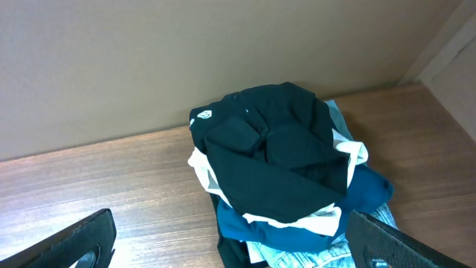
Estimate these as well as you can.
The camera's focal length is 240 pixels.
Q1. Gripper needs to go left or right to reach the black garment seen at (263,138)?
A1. Confirmed: right.

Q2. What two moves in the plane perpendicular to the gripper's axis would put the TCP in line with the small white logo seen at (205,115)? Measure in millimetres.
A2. In the tool frame, pointing the fingers straight at the small white logo seen at (205,115) calls for a shift of 48 mm left and 57 mm down.

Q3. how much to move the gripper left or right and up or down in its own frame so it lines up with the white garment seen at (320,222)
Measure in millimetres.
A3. The sideways and vertical offset from the gripper's axis to the white garment seen at (320,222) is 104 mm right and 153 mm down.

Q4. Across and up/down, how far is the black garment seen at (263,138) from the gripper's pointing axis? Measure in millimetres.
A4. In the end effector's frame, pointing the fingers straight at the black garment seen at (263,138) calls for a shift of 37 mm right and 73 mm down.

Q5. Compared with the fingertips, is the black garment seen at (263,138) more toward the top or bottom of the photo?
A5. The black garment seen at (263,138) is nearer the top of the photo than the fingertips.

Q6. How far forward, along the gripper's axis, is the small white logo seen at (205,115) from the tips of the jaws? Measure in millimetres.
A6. About 277 mm, forward only.

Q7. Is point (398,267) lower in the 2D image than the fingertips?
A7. Yes.

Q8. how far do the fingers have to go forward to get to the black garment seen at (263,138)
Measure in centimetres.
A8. Around 23.0 cm to go.

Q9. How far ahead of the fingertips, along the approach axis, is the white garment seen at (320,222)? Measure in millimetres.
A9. Approximately 153 mm.

